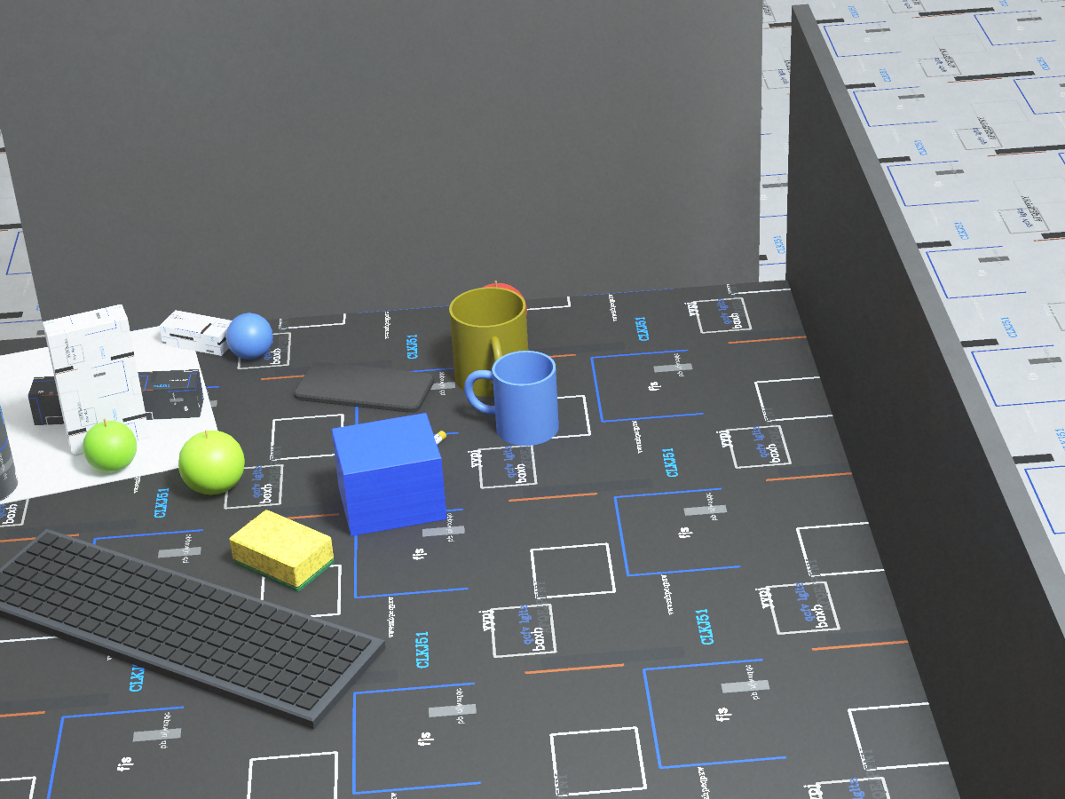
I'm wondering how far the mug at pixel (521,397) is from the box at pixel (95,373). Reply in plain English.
The distance is about 0.48 meters.

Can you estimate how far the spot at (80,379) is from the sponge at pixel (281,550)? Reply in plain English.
roughly 0.35 meters

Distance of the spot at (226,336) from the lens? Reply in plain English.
Around 2.50 meters.

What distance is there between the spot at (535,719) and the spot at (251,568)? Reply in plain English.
I get 0.39 meters.

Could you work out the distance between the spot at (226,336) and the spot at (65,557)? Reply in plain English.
I'd say 0.42 meters.

